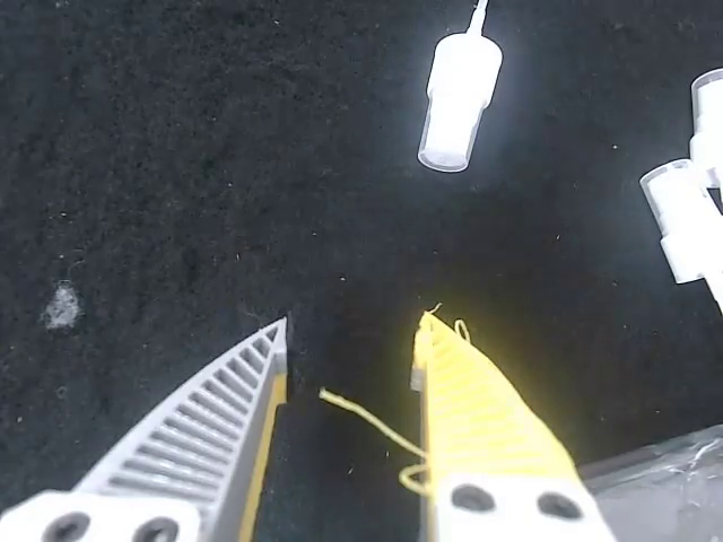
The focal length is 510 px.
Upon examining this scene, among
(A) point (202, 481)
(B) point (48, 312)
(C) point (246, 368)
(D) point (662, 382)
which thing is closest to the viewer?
(A) point (202, 481)

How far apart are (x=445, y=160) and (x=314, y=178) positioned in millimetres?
47

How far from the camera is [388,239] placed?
0.579ft

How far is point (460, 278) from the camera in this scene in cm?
17.7

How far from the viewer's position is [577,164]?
19.4cm

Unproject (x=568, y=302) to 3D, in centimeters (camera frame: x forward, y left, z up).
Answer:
(18.2, -7.8, -1.3)

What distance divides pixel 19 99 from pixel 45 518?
146mm

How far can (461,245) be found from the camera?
180 mm

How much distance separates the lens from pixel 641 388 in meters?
0.178

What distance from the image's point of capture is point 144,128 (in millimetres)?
172

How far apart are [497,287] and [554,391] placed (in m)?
0.039

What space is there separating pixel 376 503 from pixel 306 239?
0.086 m

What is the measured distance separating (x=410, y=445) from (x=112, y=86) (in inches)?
6.04

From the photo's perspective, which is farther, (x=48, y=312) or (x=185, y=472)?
(x=48, y=312)

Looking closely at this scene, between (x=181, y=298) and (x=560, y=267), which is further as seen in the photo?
(x=560, y=267)

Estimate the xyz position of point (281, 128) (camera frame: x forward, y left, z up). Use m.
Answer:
(0.180, 0.023, 0.047)

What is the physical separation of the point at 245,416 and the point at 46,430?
0.268 ft

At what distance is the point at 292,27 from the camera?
0.189m

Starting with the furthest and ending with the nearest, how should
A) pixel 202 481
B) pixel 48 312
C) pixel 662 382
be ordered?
pixel 662 382 > pixel 48 312 > pixel 202 481

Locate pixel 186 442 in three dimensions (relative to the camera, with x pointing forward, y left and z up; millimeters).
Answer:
(94, 29, -32)

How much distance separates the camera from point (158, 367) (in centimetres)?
15.6

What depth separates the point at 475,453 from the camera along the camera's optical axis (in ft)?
0.291

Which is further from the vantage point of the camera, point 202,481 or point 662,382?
point 662,382
